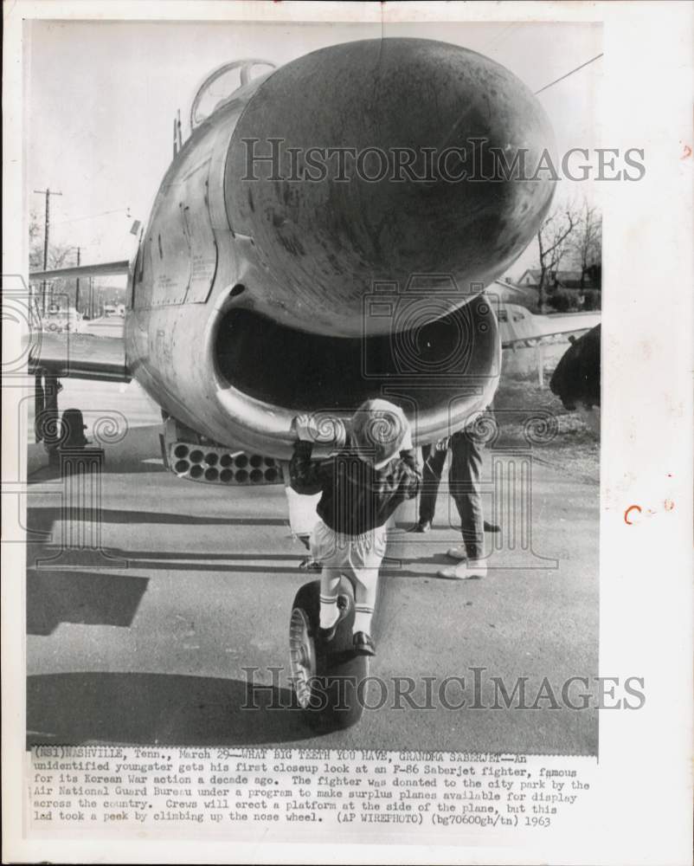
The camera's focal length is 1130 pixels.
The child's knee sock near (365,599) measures seven centimetres across.
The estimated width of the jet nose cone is eighty-one centimetres.
